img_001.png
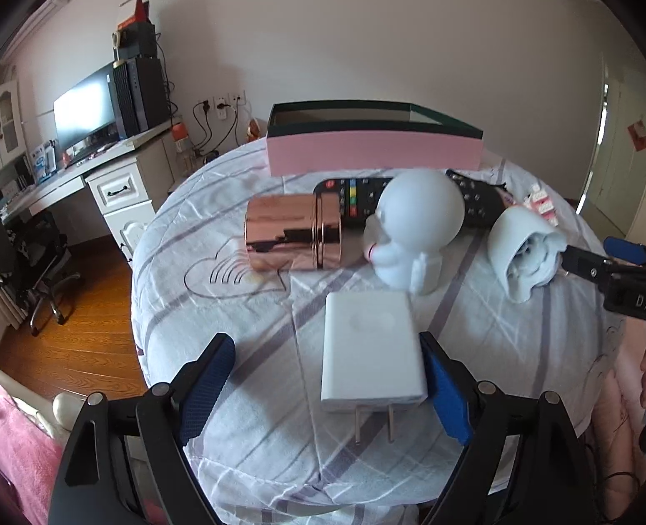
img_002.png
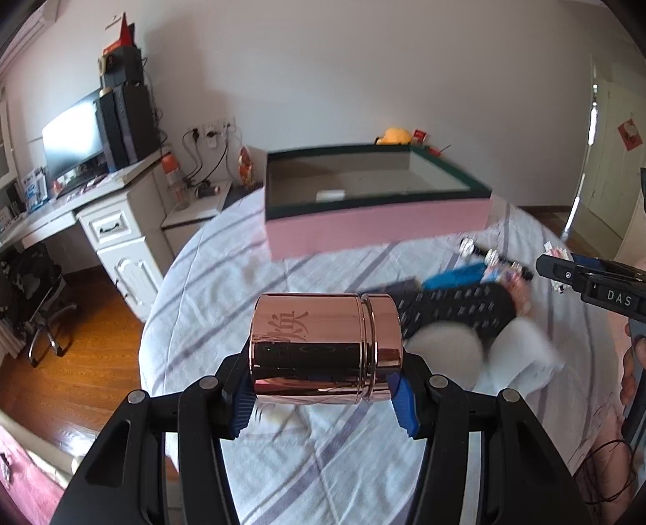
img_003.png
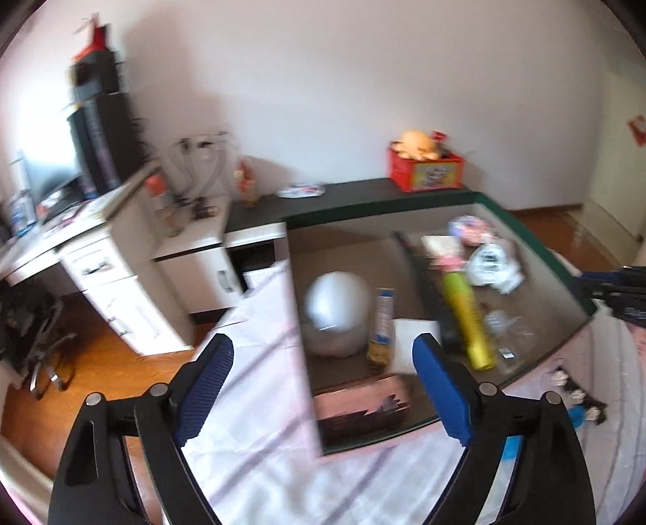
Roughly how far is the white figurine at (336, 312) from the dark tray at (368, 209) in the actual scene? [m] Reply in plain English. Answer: 0.163 meters or so.
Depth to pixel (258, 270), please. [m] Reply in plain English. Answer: Roughly 0.991 meters from the viewpoint.
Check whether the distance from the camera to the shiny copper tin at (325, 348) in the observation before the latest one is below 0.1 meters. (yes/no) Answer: yes
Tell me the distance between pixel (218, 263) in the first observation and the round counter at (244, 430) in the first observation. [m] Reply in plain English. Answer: It comes to 0.109 meters.
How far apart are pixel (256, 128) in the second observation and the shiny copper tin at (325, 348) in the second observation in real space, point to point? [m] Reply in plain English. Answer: approx 1.355 meters
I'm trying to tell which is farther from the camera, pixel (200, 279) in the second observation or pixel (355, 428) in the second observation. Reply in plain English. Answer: Pixel (200, 279) in the second observation is the farther one.
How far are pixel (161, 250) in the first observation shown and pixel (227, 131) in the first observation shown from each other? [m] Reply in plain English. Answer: Looks like 1.295 meters.
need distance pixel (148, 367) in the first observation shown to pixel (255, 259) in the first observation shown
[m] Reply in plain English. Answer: 0.093 meters or so.
